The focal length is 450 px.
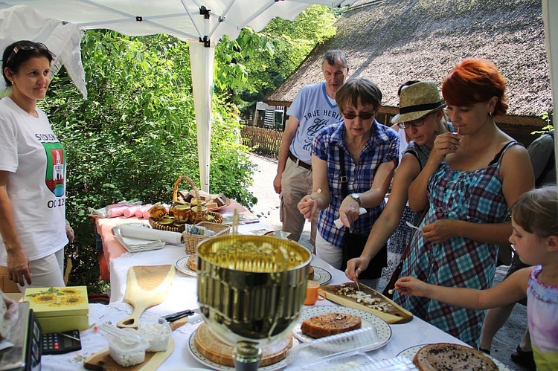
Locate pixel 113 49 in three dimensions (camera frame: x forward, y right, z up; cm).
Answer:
(607, -221, 182)

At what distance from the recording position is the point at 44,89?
2.35m

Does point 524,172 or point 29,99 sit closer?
point 524,172

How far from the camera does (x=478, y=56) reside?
934cm

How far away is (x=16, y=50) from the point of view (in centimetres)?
228

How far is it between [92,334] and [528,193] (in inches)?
57.6

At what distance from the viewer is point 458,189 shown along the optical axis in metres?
1.83

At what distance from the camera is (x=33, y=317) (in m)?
1.14

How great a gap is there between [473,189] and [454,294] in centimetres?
42

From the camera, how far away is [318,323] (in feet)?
4.74

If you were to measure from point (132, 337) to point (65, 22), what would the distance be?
4262 millimetres

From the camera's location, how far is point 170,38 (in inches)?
293

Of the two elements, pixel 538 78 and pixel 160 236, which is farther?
pixel 538 78

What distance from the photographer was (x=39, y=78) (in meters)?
2.30

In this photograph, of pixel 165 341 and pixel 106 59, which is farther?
pixel 106 59

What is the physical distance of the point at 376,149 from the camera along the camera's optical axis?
94.8 inches

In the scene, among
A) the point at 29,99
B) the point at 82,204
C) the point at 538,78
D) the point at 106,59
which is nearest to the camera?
the point at 29,99

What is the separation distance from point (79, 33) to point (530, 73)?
699 cm

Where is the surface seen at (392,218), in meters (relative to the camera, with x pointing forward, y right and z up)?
(2.09, 0.52, -0.15)

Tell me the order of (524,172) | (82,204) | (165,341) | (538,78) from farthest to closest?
(538,78), (82,204), (524,172), (165,341)

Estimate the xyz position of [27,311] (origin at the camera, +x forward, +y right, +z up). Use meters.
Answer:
(1.13, -0.62, -0.31)

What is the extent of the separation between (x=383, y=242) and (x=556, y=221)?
0.80 m

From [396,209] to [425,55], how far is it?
30.6 feet
